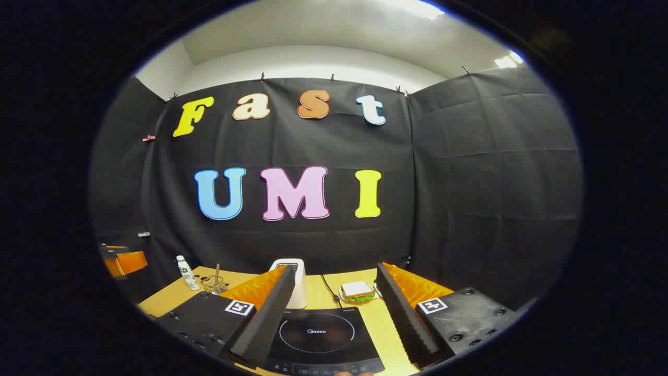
### what depth is point (405, 288) at
Use centimeters. Leave out the unit.
9.4

### What depth would a depth sensor at the camera report for point (414, 219)? Use centimeters. Leave out the unit.
107.0

### Checking: how far is point (228, 174) from my camera right now? Use centimeters. Leave out the unit.
79.2

### whats closer to the camera point (282, 253) or point (381, 122)
point (282, 253)

### camera to point (258, 202) distance pls
Use centimeters. Leave out the unit.
84.0

### what is distance of point (251, 272) to the camera
Use centimeters. Leave out the unit.
79.9

### Can you measure point (258, 202) to point (381, 122)? Use centimeters. Leave out the unit.
99.0

### Give me the direct distance from point (228, 174) to point (405, 288). Use centimeters. Leave out the unit.
96.4

